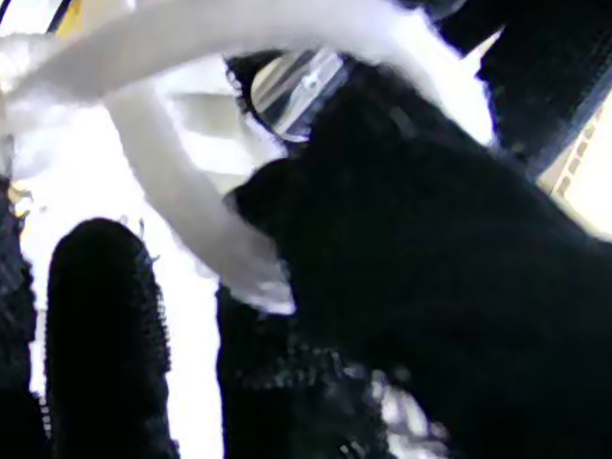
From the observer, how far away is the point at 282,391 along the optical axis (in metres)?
0.109

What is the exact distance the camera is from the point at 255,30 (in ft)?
0.325

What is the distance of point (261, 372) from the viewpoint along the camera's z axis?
0.109 metres

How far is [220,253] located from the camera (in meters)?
0.101

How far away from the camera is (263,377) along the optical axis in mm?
109
